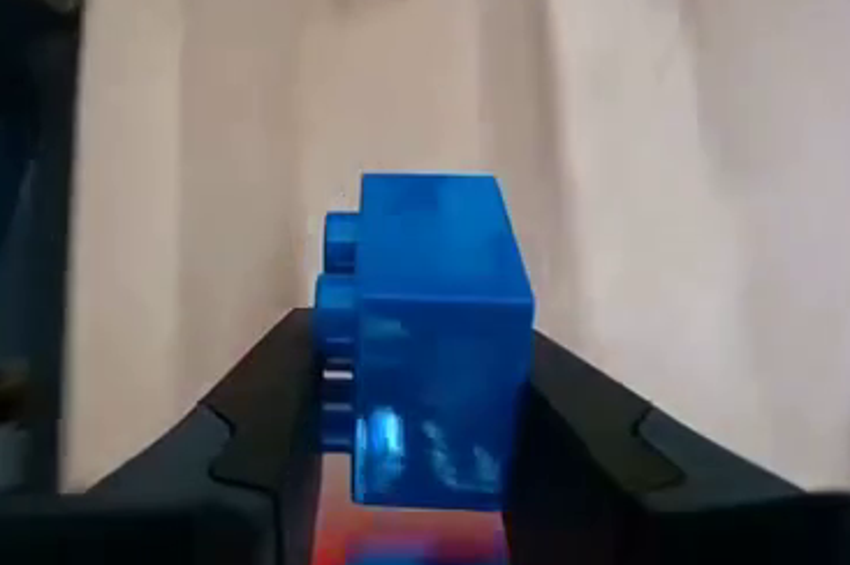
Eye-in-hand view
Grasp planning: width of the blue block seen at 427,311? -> 2.4 centimeters
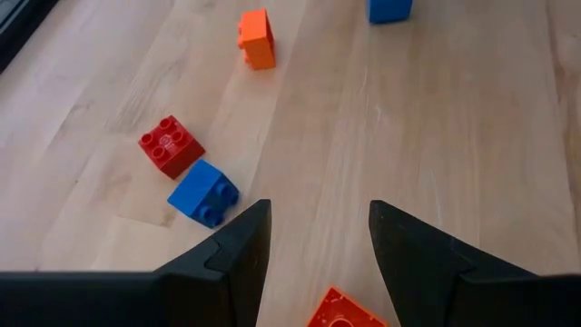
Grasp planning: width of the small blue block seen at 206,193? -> 3.2 centimeters
